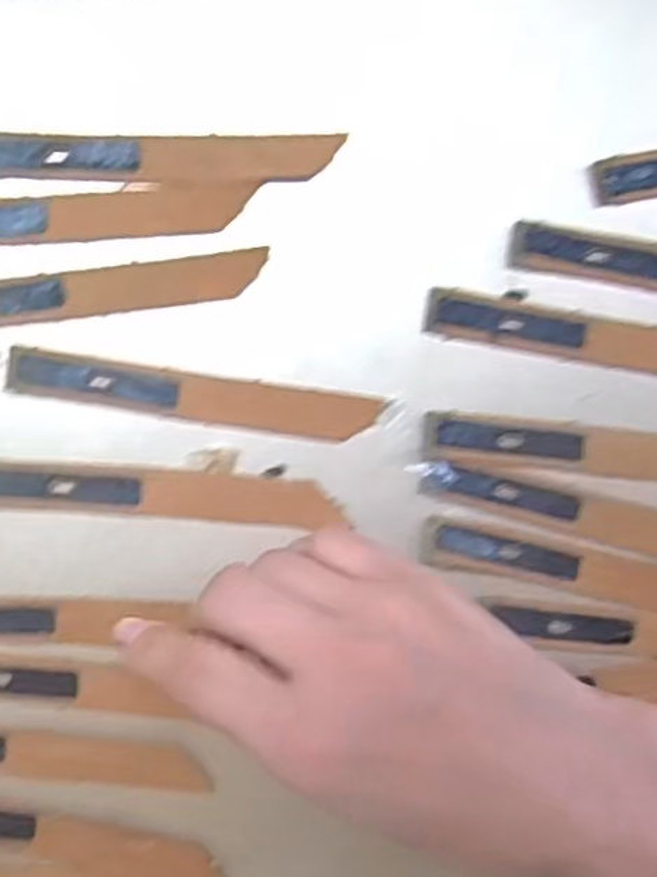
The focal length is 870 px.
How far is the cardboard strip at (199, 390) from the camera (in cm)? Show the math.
Opposite edges: (6, 370), (374, 423)
Real size ~ 12.6 cm
Size in the image = sqrt((374 - 6)**2 + (423 - 370)**2) = 372 px
Distance = focal length * real size / size in the image = 870 * 12.6 / 372 = 29.5 cm
